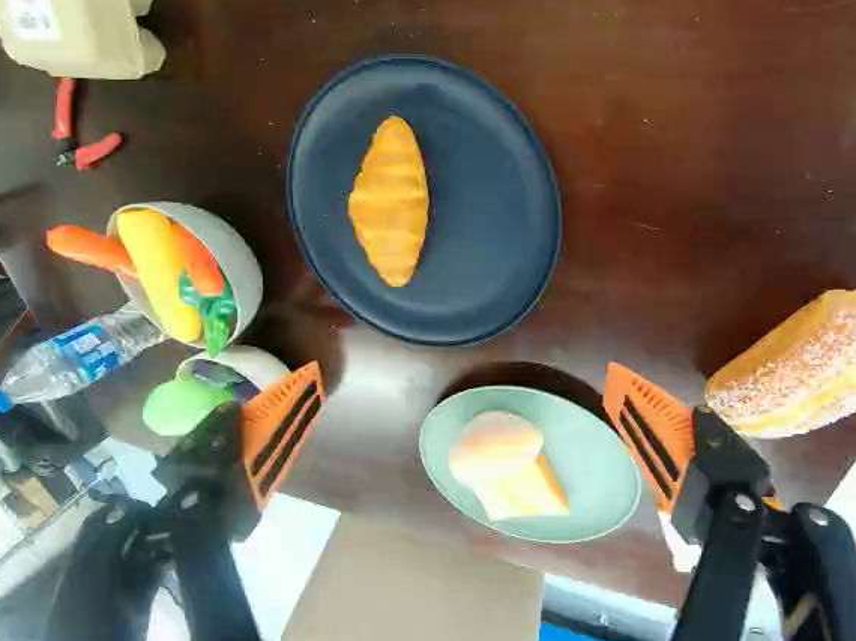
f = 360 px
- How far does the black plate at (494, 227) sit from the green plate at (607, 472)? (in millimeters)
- 293 mm.
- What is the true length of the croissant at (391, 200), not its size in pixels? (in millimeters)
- 137 mm.
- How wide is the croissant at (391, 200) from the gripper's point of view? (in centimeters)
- 7 cm.
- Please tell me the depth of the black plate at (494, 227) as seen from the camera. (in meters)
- 0.31 m.
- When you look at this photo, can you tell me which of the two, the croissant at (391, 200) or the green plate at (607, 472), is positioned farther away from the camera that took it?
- The green plate.
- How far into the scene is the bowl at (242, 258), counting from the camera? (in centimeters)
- 36 cm.
